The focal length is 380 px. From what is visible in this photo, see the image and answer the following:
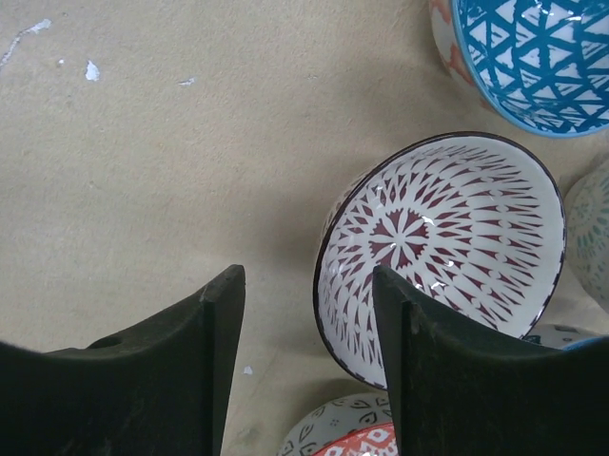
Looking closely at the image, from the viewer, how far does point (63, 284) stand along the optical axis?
0.172m

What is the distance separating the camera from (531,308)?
0.564ft

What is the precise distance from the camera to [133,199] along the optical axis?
16.8 cm

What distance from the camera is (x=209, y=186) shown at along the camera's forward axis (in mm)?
175

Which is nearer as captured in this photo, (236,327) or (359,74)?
(236,327)

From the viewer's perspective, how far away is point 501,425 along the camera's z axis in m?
0.055

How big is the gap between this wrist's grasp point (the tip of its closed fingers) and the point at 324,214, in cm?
5.2

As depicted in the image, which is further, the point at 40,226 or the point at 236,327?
the point at 40,226

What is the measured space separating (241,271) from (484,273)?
12.4 cm

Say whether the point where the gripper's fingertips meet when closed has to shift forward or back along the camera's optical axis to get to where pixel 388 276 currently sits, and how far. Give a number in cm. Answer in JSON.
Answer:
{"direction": "back", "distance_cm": 2.4}

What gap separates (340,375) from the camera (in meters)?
0.229

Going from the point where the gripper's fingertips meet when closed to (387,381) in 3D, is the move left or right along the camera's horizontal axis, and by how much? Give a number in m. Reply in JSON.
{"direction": "right", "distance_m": 0.027}

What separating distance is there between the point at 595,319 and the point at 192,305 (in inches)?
11.72

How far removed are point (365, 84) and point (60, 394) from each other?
0.563ft

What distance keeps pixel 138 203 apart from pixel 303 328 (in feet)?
0.356

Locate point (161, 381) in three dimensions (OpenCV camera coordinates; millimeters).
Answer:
(-27, 27, 67)

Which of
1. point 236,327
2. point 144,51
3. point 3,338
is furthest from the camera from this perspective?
point 3,338

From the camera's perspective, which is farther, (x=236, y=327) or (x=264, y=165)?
(x=264, y=165)

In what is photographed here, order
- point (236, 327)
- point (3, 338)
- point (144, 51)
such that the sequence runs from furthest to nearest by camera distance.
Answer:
point (3, 338) > point (144, 51) > point (236, 327)

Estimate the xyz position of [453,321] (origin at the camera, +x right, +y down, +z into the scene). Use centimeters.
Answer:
(3.4, 2.1, 8.8)

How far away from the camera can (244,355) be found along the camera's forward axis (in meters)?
0.207

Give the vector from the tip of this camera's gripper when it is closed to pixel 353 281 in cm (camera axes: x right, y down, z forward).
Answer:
(2.3, 0.9, 3.8)

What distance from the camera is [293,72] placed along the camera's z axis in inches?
6.66

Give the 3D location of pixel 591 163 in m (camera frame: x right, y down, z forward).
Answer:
(0.173, -0.043, 0.228)

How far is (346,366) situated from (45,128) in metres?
0.158

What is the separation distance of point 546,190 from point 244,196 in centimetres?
13.3

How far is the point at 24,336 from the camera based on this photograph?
0.174 m
